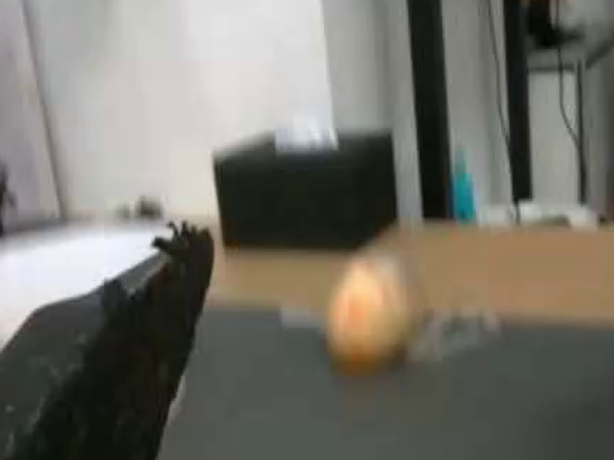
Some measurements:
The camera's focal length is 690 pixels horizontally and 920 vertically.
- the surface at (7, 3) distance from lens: 1178 mm
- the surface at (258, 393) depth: 573 mm
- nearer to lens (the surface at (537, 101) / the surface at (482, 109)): The surface at (482, 109)
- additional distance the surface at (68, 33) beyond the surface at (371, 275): 610 mm
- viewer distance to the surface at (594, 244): 736 mm
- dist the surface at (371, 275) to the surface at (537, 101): 1425 mm
